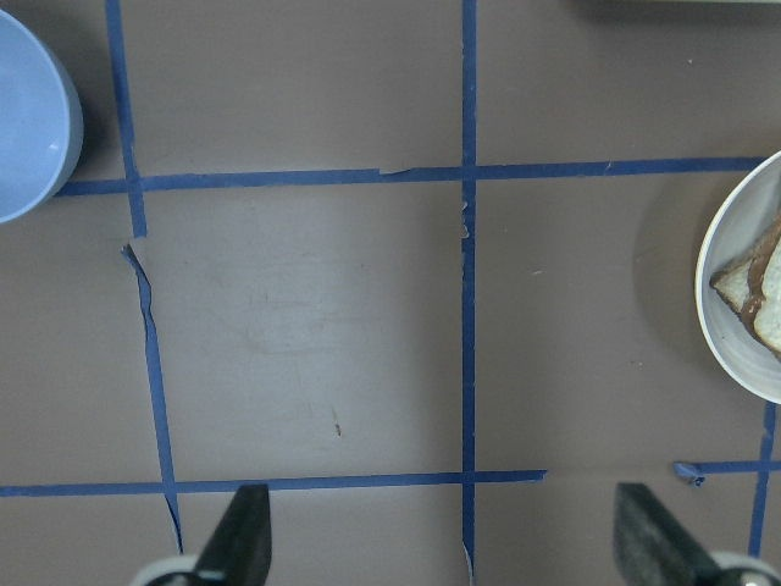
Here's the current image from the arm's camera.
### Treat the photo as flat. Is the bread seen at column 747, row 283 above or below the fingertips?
above

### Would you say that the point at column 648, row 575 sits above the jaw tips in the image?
no

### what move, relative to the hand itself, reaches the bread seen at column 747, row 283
24.0 cm right / 3.8 cm up / 25.4 cm forward

